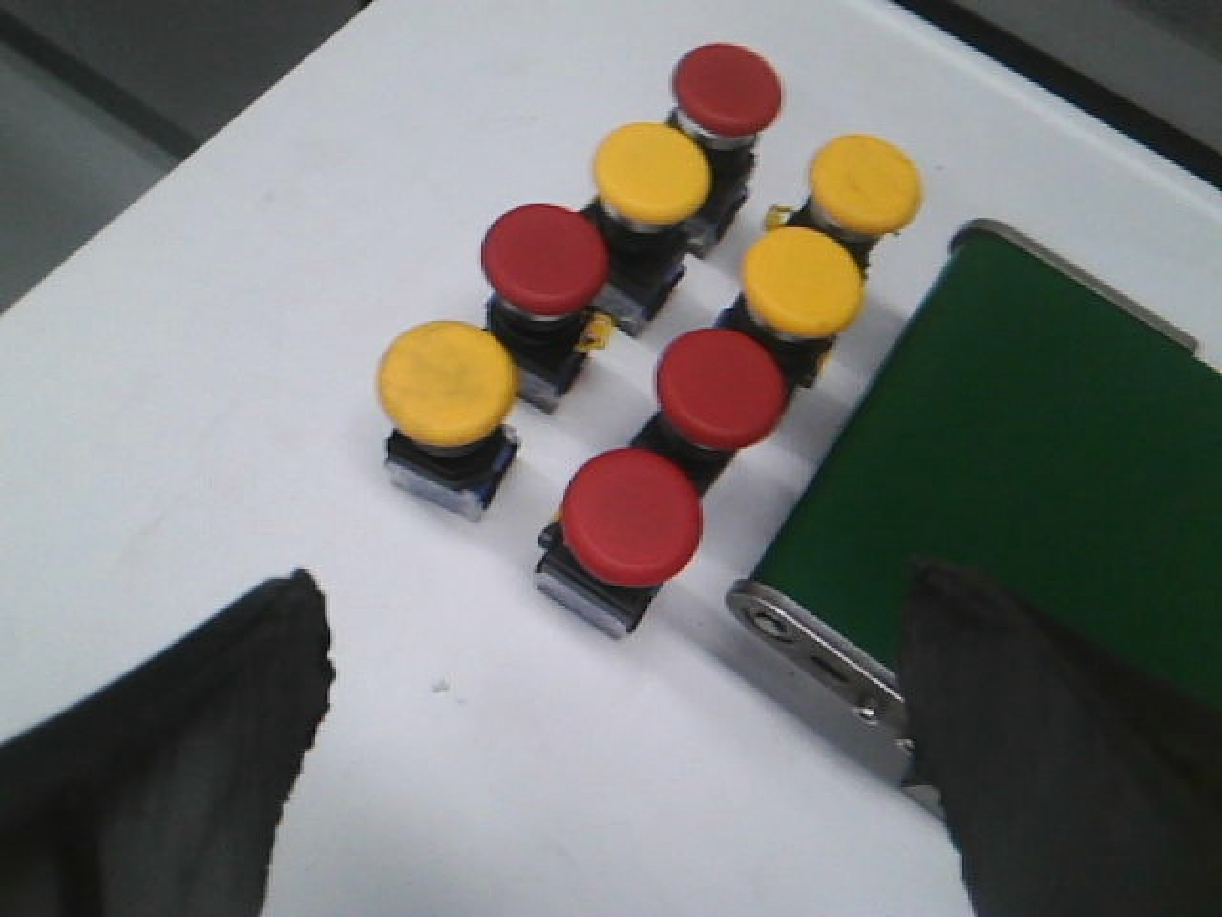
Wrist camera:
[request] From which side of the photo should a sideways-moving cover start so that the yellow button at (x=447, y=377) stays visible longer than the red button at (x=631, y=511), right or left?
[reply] Right.
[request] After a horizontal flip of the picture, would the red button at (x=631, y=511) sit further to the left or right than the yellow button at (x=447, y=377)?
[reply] Left.
